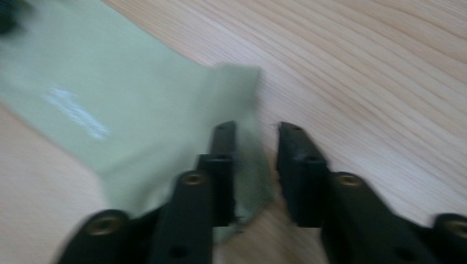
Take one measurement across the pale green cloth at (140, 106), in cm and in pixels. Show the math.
True span: about 8.5 cm
Edges: (105, 190), (166, 47)
Span in pixels = sqrt((166 - 105)^2 + (190 - 47)^2) = 155 px
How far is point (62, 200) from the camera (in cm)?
11.7
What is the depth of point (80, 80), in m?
0.12
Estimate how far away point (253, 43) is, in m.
0.14
